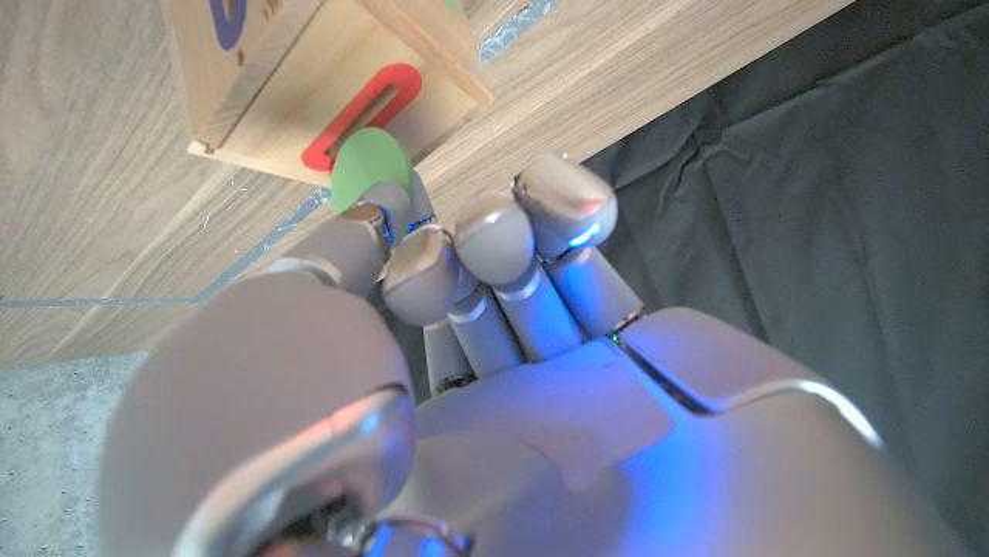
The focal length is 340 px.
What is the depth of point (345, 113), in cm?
13.7
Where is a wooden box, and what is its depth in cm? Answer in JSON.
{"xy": [303, 70], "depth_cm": 11.5}
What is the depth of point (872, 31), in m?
0.372
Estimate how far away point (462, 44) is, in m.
0.152
